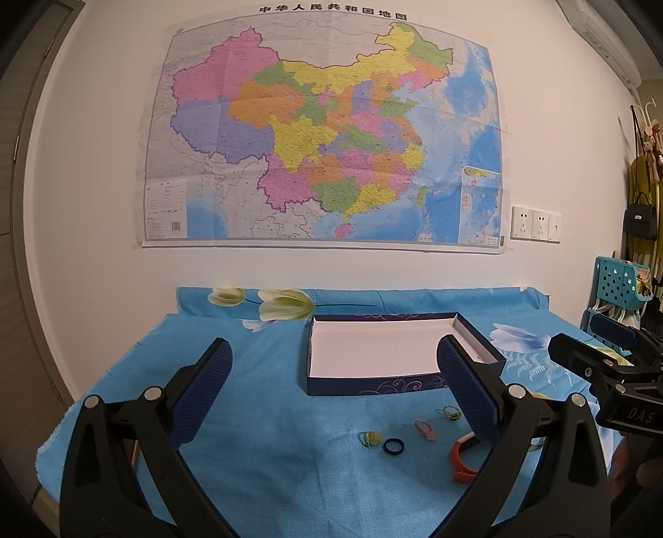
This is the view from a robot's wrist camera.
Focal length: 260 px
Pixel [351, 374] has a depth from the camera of 13in.
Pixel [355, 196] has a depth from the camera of 20in.
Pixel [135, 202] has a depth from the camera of 19in.
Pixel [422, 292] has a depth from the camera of 22in.
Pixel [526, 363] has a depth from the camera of 13in.
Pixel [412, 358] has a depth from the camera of 15in.
